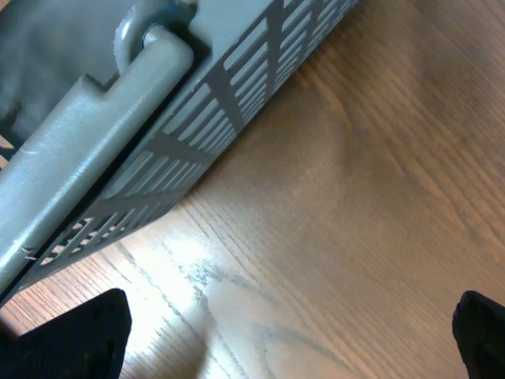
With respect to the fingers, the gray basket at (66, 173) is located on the left.
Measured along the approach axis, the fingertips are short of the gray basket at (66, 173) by 22 millimeters.
